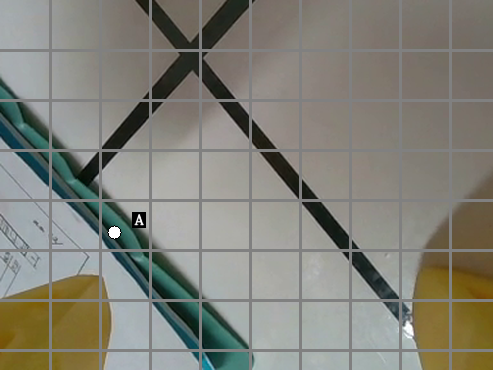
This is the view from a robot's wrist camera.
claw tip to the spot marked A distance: 56 mm.
